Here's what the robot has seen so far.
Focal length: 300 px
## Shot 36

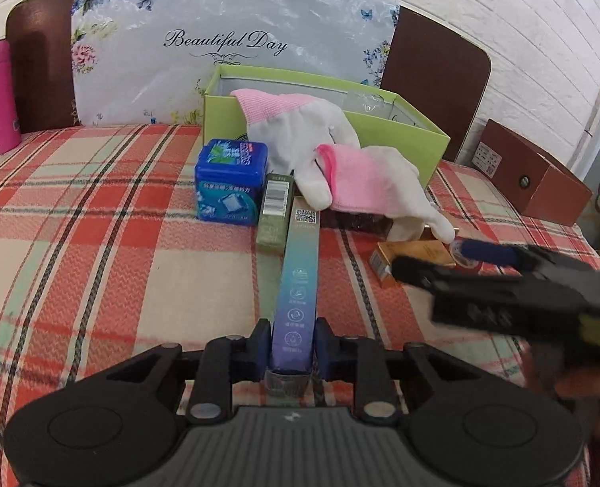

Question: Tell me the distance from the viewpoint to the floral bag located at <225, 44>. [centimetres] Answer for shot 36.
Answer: 33.0

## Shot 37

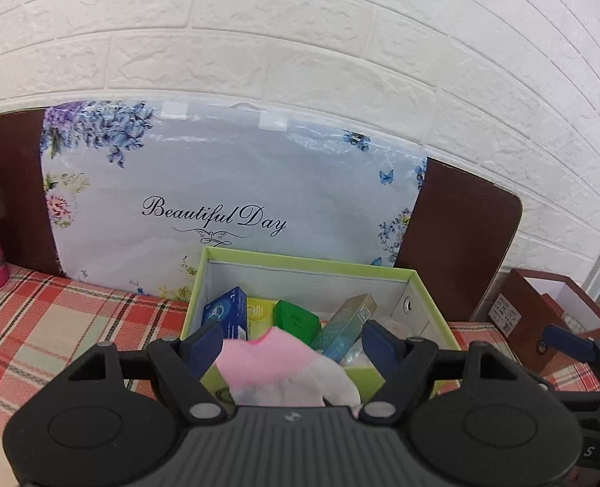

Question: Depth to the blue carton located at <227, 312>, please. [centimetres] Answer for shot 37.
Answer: 31.6

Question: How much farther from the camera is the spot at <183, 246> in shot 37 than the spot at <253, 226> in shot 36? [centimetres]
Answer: 9.2

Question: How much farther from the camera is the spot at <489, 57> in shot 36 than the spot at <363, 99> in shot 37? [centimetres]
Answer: 6.8

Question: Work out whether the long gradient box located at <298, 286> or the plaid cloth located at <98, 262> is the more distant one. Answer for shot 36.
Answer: plaid cloth

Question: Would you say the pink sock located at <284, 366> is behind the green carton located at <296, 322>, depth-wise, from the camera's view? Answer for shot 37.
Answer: no

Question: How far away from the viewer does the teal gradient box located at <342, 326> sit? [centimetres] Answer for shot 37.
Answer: 31.8

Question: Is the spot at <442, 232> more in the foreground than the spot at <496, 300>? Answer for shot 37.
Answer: yes

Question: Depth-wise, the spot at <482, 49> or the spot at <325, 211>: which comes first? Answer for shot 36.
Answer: spot at <325, 211>

